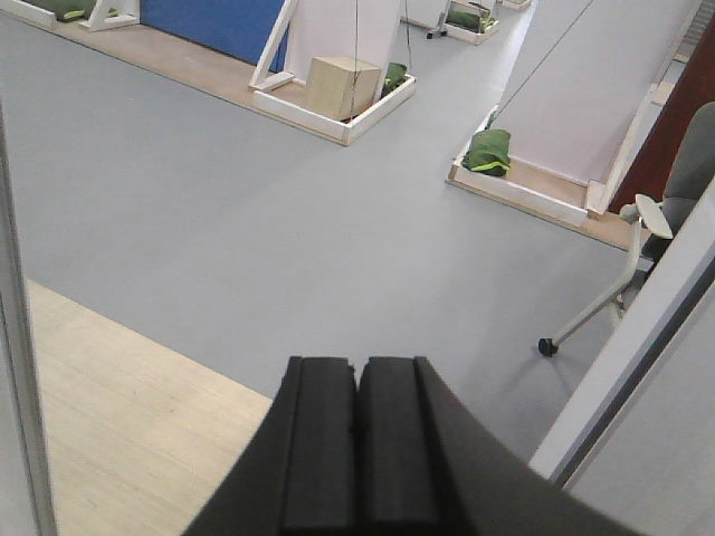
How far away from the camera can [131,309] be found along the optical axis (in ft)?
4.907

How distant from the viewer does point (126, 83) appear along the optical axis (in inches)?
107.89

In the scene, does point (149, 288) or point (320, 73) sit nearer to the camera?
point (149, 288)

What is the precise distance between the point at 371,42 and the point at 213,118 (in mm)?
943

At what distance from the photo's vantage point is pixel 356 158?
102.07 inches

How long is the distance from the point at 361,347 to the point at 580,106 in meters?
1.853

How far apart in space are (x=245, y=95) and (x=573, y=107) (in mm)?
1655

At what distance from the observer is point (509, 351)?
5.536ft

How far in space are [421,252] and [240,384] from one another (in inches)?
36.08

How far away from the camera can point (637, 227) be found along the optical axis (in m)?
1.352

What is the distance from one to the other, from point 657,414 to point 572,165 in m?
2.813

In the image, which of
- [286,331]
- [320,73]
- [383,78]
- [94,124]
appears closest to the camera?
[286,331]

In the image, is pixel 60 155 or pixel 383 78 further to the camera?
pixel 383 78

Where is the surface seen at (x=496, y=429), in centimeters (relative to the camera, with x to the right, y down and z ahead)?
(37.5, 46.7, 142.6)

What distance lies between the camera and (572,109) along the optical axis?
2.719 metres

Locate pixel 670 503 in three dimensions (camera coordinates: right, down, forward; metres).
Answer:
(0.170, 0.135, 0.292)

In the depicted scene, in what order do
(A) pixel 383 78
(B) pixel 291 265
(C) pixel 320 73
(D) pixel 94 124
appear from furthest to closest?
(A) pixel 383 78
(C) pixel 320 73
(D) pixel 94 124
(B) pixel 291 265

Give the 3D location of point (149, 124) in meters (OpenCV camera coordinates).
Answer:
(-0.882, -0.545, 2.425)

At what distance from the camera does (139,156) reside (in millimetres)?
2176

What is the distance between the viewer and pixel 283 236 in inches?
76.20

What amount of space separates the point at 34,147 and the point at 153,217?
622 mm

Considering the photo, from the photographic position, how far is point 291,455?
0.081 m

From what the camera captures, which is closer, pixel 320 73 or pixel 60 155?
pixel 60 155
